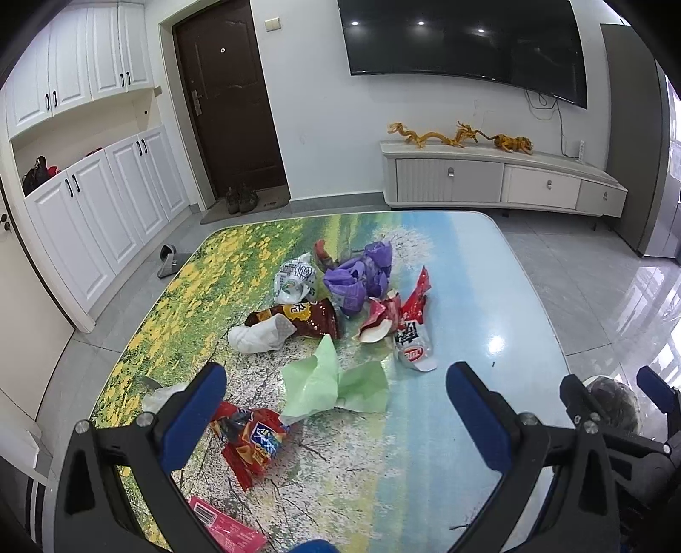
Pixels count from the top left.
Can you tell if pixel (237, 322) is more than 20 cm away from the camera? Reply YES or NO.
YES

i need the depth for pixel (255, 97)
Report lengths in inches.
It's about 64.3 in away.

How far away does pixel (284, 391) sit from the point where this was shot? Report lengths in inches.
About 9.1 in from the camera.

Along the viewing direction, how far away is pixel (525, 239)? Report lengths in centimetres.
111.0 cm from the camera.

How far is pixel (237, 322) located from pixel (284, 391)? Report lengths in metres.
roughly 0.124 m

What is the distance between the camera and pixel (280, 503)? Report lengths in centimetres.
Looks like 14.9 cm.

